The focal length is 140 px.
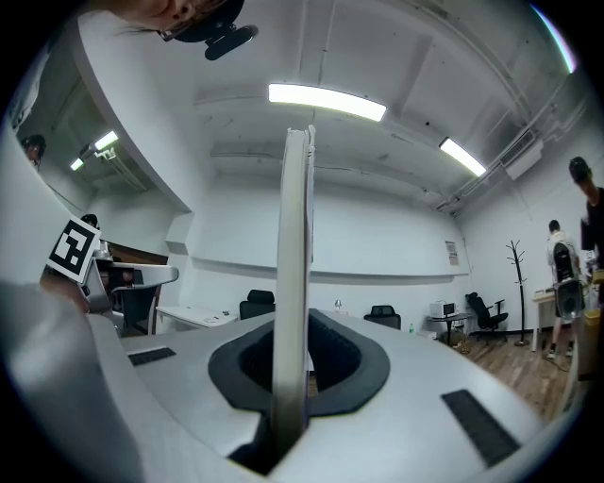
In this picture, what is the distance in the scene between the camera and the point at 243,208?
220.9 cm

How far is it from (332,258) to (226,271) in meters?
1.586

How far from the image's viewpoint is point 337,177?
96.99 inches

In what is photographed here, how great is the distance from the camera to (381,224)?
2.365 metres

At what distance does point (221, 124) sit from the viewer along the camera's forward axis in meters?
1.696

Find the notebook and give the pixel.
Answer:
(293,274)

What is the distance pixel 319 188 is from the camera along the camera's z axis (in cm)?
251.3

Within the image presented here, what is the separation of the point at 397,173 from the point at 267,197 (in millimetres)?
2469

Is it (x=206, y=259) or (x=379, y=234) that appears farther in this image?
(x=379, y=234)

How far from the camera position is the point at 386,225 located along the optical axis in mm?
2373

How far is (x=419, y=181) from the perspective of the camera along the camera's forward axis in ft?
7.508

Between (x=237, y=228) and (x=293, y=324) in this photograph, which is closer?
(x=293, y=324)

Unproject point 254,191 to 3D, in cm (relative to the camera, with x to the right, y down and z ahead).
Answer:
(-86.5, -86.3, 235.1)

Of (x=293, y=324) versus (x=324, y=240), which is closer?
(x=293, y=324)

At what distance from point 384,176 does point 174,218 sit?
3.630 m

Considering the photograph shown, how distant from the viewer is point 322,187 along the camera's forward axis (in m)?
2.525

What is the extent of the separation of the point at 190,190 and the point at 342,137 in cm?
251.0

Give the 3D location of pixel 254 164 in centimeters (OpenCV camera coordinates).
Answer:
(-86.4, -132.6, 225.2)
